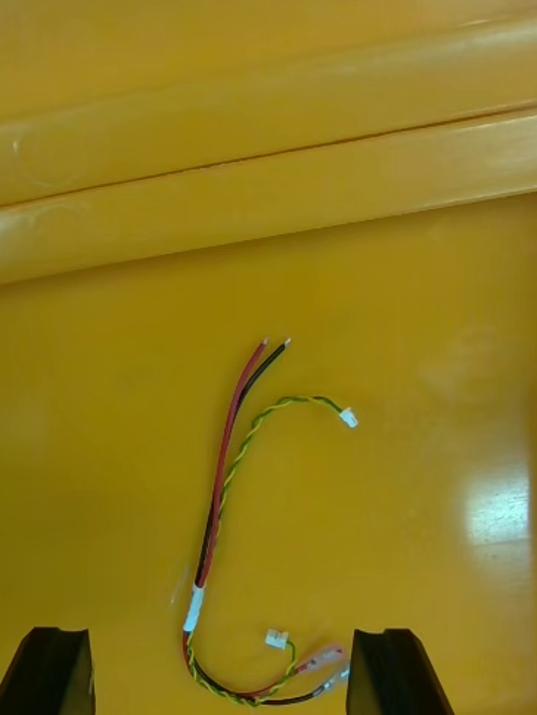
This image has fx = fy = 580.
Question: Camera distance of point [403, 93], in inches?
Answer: 4.5 in

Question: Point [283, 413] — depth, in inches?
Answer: 8.0 in

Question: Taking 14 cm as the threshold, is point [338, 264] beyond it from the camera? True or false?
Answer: true

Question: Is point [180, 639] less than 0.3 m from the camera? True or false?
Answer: true

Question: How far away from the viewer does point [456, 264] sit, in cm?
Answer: 18.7 cm

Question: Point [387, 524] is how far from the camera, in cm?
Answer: 22.1 cm

